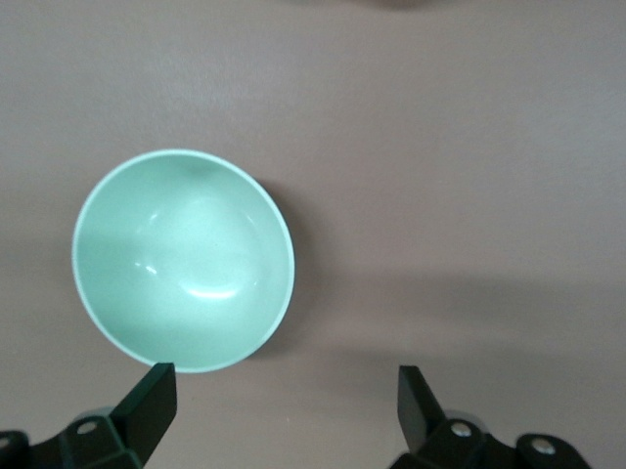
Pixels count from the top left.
Prompt: Could you estimate how far the green bowl seen at (x=184, y=260) is from the camera? Give it in m. Reply in plain English.
Response: It's 0.276 meters away.

Prompt: Should the jaws be shifted right to match up with the green bowl seen at (x=184, y=260)?
Response: No.

Prompt: How far up or down in the gripper frame must the TCP shift to be aligned with the green bowl seen at (x=184, y=260)? Give it in m. Reply in plain English.
Response: 0.029 meters up in the wrist view.

